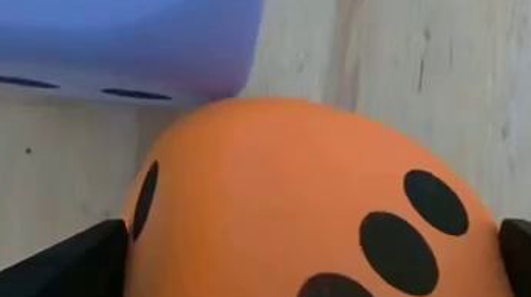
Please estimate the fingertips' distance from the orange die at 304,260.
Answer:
3.0 centimetres.
